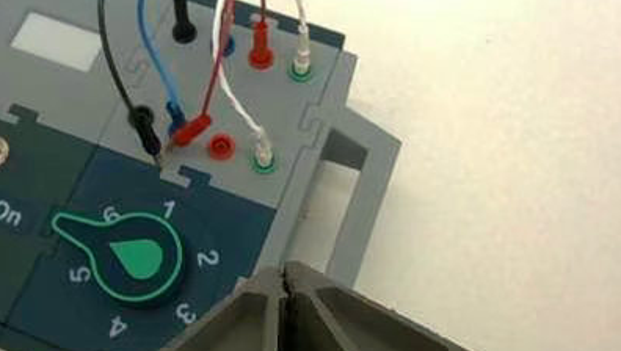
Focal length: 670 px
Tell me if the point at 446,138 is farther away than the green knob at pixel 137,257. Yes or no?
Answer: yes
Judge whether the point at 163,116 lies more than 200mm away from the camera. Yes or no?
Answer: yes
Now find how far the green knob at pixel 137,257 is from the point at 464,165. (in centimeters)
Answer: 24cm
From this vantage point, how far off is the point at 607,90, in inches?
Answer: 19in
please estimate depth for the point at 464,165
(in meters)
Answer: 0.45m
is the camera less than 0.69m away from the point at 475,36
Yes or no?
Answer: yes
